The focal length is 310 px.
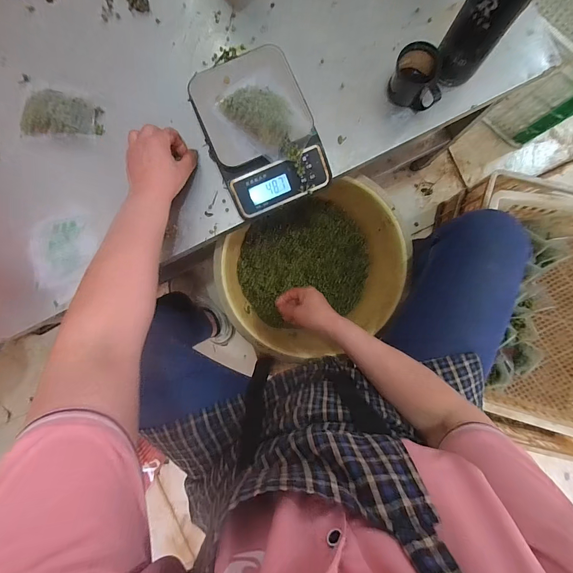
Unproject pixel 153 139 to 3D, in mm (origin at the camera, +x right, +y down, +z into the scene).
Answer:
(-184, -203, 426)

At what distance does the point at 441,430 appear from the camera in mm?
366

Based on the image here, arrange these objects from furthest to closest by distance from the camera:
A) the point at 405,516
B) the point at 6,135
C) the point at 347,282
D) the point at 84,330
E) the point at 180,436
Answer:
1. the point at 347,282
2. the point at 6,135
3. the point at 180,436
4. the point at 84,330
5. the point at 405,516

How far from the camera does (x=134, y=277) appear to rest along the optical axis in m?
0.36

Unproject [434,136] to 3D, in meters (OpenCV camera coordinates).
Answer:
(0.340, -0.344, 0.707)

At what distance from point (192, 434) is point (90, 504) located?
258mm

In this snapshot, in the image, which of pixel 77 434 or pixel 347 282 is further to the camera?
pixel 347 282

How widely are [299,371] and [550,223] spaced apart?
0.65 m

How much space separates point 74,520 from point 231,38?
630 millimetres

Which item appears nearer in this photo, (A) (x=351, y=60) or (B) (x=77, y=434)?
(B) (x=77, y=434)

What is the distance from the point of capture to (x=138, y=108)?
1.626ft

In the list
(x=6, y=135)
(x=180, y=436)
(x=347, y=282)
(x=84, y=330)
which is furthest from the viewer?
(x=347, y=282)

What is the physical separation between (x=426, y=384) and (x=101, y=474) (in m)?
0.35

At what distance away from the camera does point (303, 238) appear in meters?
0.68

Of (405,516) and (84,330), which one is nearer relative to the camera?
(405,516)

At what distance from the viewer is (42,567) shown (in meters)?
0.17

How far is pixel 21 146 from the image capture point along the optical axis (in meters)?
0.49

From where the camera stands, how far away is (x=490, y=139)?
0.95 metres

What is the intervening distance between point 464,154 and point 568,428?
788 millimetres

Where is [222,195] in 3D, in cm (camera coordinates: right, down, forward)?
(-10.1, -14.4, 48.7)

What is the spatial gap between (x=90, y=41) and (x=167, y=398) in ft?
1.89

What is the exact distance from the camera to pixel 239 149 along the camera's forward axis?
0.42 metres

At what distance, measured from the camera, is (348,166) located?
0.49 meters
